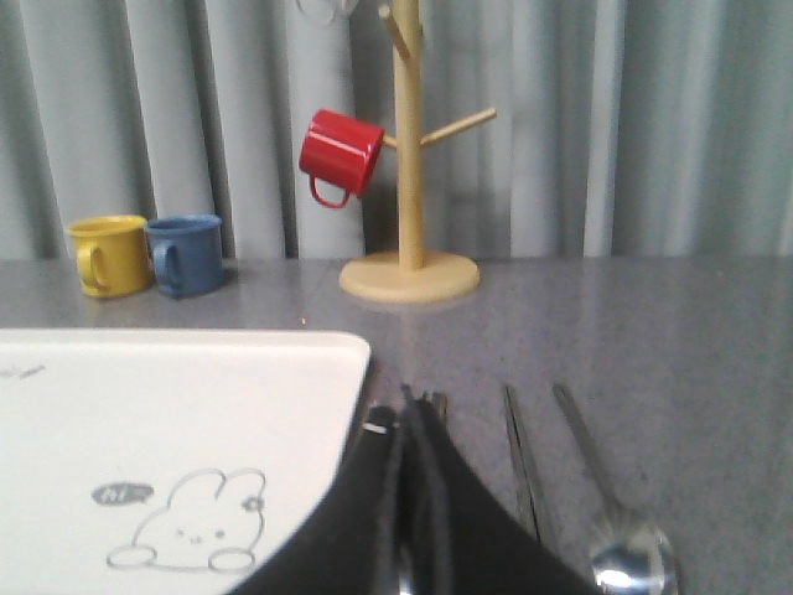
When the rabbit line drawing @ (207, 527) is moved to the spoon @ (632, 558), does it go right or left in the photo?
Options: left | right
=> right
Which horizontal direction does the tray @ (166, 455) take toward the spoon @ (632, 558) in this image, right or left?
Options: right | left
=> right
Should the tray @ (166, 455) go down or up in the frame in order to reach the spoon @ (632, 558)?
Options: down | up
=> down
